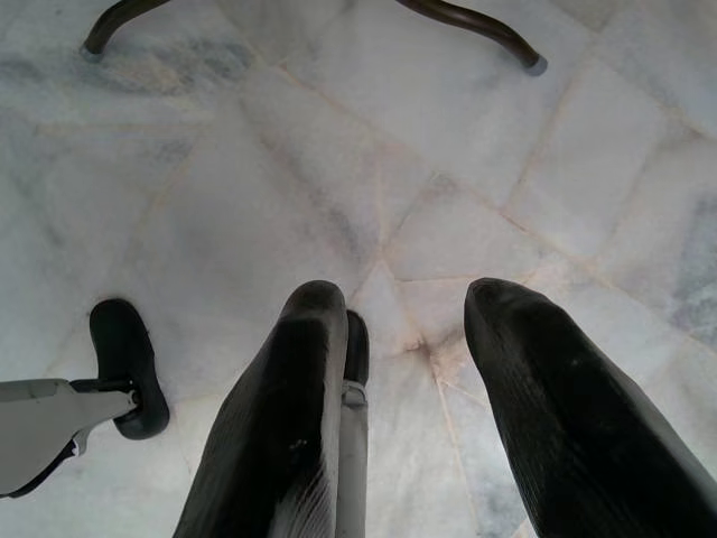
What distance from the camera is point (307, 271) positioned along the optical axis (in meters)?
0.641

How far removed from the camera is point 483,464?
0.632 metres

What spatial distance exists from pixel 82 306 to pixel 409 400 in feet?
1.581

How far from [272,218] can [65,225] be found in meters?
0.297

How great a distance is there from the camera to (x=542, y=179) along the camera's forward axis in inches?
25.27

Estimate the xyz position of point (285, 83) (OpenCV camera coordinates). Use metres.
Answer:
(-0.107, -0.255, 0.646)

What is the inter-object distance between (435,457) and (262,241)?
1.274ft

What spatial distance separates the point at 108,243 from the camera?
64.1cm

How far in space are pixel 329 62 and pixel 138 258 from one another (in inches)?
15.36

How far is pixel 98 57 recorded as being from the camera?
0.649 meters

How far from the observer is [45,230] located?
2.107ft

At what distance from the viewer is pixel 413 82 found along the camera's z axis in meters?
0.644

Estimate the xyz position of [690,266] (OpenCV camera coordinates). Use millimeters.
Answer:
(470, 6, 644)

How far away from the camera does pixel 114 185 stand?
2.111ft

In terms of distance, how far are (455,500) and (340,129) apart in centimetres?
54.7

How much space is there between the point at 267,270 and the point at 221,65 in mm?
301

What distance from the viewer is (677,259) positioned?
64.3 cm

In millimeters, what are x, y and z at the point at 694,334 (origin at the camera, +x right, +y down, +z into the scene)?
(474, 103, 642)
